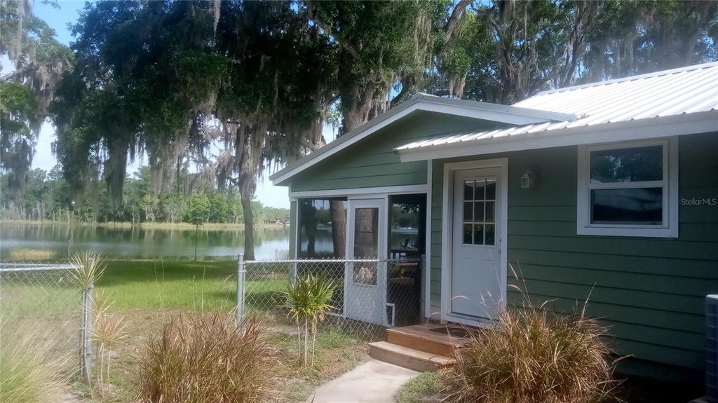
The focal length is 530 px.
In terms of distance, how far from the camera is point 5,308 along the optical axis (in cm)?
664

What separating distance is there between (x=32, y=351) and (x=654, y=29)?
62.7 ft

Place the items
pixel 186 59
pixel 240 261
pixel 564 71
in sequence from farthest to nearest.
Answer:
pixel 564 71 → pixel 186 59 → pixel 240 261

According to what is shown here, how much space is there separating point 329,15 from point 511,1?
17.7 ft

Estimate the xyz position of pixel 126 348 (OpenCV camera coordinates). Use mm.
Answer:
(-2919, 1849, 6609)

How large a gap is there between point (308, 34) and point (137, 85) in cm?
472

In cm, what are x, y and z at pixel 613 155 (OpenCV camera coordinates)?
(259, -47, 536)

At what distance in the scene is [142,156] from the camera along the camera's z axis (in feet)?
49.6

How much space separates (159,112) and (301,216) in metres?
6.11

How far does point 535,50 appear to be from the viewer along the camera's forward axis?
18000 millimetres

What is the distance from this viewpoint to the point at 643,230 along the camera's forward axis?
5.09 metres

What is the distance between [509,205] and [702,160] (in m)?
2.04

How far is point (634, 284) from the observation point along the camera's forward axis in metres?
5.12

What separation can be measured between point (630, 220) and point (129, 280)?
12.8m

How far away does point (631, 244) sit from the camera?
5164 mm

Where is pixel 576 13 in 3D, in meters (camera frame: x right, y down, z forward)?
(6.85, -5.91, 16.55)

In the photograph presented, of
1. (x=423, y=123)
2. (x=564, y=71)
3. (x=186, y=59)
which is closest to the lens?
(x=423, y=123)

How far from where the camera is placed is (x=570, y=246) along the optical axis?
5648mm

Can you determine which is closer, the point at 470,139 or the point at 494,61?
the point at 470,139

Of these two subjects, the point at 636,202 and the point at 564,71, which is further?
the point at 564,71

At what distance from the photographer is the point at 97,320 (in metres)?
4.85

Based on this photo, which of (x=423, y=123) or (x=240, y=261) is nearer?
(x=240, y=261)

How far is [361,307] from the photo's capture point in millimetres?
8375
